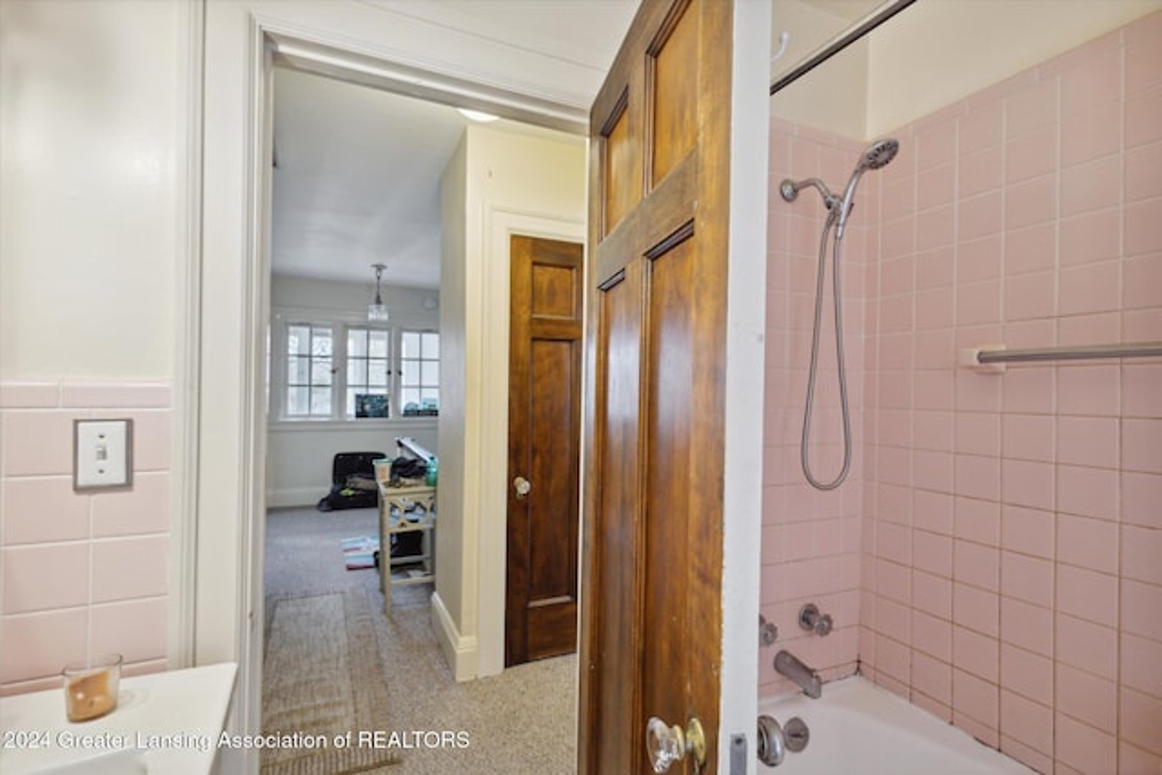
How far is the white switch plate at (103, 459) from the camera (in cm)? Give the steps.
Edge pixels: (103, 419), (103, 489)
Actual span ≈ 13.0 cm
Apparent span = 489 - 419 = 70 px
Focal length ≈ 490 px
Depth = focal length × actual span / apparent span = 490 × 13.0 / 70 = 91.0 cm
